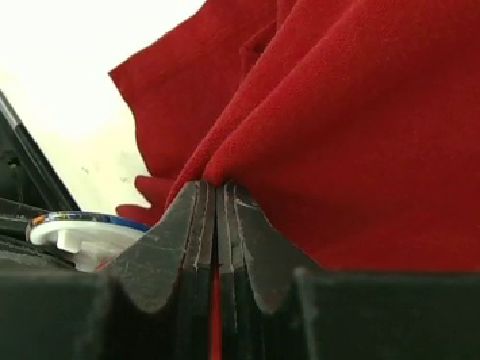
Is the gripper currently to the right of the fabric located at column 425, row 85, so that it must move left? Return a boolean. false
Ignoring left-right and up-down, how far ahead of the fingers along the gripper's axis is the fabric, in cm? Answer in a sentence. The approach depth from the fingertips to the fabric is about 2.4 cm.
